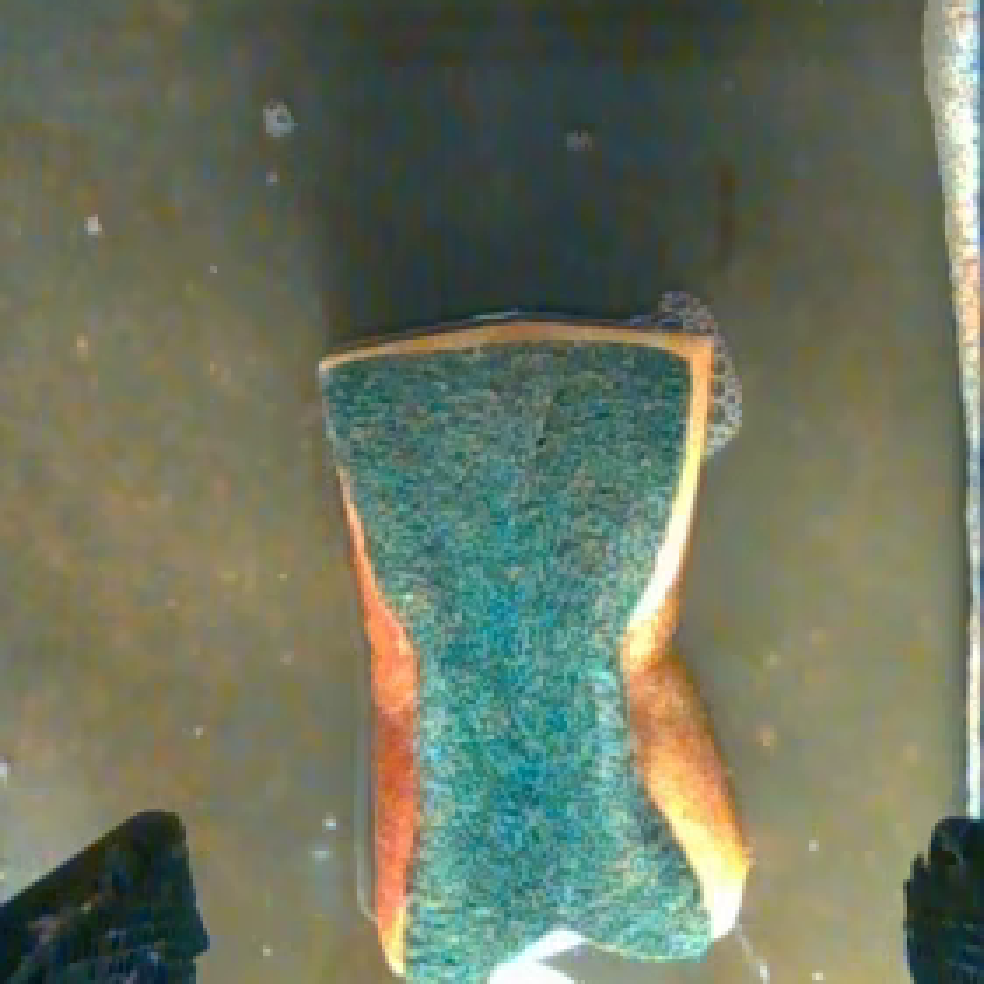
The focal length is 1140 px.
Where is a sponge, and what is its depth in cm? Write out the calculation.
Pixel: (530, 649)
Edge pixels: (516, 320), (579, 940)
Size in pixels = √((579 − 516)² + (940 − 320)²) = 623 px
True size ≈ 8.4 cm
Distance from the camera = focal length × true size / size in pixels = 1140 × 8.4 / 623 = 15.4 cm
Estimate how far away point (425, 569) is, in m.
0.15
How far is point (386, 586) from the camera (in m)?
0.15
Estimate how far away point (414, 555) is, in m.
0.15
